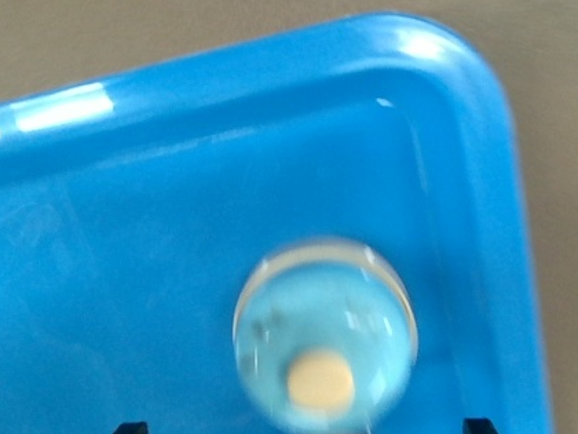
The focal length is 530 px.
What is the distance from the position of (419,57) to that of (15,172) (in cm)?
13.9

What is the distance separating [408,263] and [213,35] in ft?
0.331

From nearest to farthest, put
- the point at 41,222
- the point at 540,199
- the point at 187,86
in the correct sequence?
the point at 187,86
the point at 540,199
the point at 41,222

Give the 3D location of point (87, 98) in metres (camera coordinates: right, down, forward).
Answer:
(-0.054, -0.032, 0.151)

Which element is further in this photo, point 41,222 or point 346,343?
point 41,222

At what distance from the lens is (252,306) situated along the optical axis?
0.557ft

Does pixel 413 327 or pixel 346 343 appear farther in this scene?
pixel 413 327

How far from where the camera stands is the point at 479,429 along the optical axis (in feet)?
0.439

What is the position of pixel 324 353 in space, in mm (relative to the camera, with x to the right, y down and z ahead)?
(10, 40, 154)

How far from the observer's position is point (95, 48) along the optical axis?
18.3 centimetres

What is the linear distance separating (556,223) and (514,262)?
41mm

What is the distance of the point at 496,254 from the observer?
15.1 centimetres

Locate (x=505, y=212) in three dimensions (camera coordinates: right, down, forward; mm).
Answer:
(62, -1, 148)

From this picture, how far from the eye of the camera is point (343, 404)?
0.155 meters

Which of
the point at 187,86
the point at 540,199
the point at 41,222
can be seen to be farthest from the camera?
the point at 41,222

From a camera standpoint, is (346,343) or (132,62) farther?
(132,62)

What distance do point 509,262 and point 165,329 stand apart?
0.414 ft

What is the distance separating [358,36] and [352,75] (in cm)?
1.1

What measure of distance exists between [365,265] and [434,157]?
42mm

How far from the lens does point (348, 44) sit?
0.456ft

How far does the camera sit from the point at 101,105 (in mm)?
151

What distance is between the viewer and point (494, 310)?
15.6cm

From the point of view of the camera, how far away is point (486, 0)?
0.542ft
